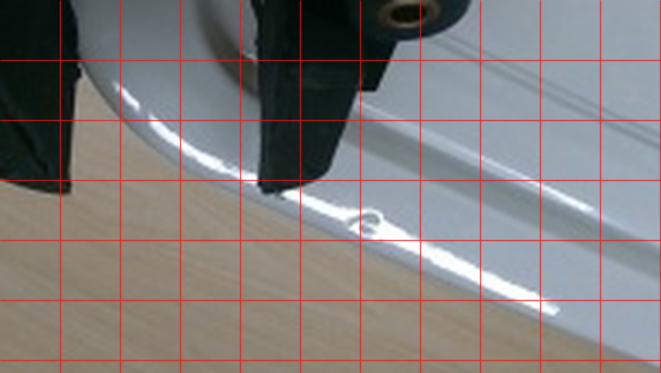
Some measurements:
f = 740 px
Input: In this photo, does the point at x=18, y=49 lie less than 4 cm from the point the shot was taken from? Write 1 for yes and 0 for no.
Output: 0
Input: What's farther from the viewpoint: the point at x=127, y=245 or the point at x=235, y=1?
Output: The point at x=127, y=245
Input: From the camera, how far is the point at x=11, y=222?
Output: Approximately 26.9 cm
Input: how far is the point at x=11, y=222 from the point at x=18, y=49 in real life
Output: Approximately 21.5 cm
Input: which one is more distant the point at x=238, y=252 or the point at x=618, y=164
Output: The point at x=238, y=252
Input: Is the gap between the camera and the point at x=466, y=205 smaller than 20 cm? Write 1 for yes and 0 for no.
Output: 1
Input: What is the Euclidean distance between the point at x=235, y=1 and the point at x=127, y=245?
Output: Approximately 19.8 cm
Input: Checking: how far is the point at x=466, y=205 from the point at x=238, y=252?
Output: Approximately 18.4 cm
